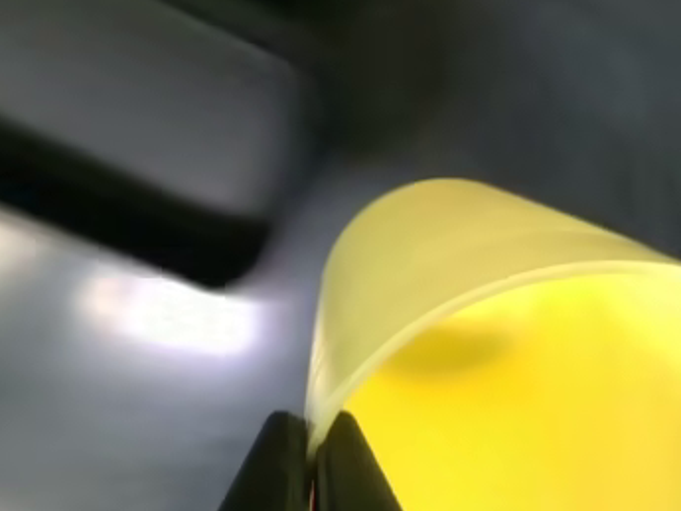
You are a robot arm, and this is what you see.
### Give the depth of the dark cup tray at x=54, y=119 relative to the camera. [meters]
0.214 meters

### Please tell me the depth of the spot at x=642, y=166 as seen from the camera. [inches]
11.0 inches

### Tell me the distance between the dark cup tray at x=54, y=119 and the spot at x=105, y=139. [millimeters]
18 millimeters

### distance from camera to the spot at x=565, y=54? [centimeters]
25.5 centimeters

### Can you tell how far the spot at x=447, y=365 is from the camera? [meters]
0.171 meters

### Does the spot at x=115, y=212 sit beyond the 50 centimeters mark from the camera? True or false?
False

